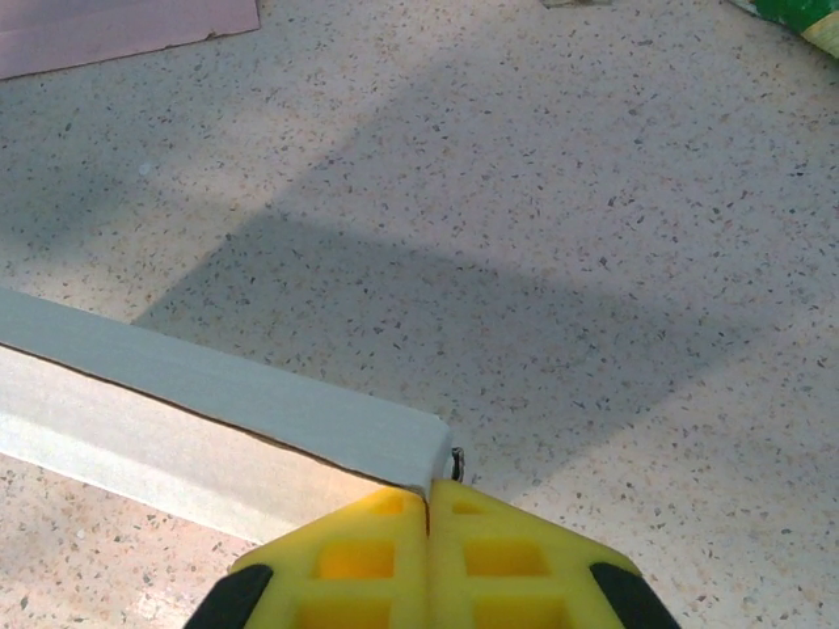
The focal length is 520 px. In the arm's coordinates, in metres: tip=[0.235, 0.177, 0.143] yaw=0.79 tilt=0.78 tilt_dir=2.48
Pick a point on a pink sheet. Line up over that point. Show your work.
Pink sheet: at (45, 33)
Spot straight below the gripper: (465, 497)
Error right in the image ≈ -0.251 m
Error up in the image ≈ 0.275 m
Image right, in the arm's axes = (cos(yaw), sin(yaw)) = (cos(0.79), sin(0.79)) = (0.704, 0.710)
Image up, in the arm's axes = (-sin(yaw), cos(yaw)) = (-0.710, 0.704)
Move = error right × image right + error up × image up = -0.251 × (0.704, 0.710) + 0.275 × (-0.710, 0.704) = (-0.372, 0.015) m
Goal = tip + move = (0.235, 0.177) + (-0.372, 0.015) = (-0.137, 0.192) m
Length of the move = √((-0.372)² + 0.015²) = 0.372 m
Lined up before moving (within 0.02 m)? 0.372 ≥ 0.02, so no
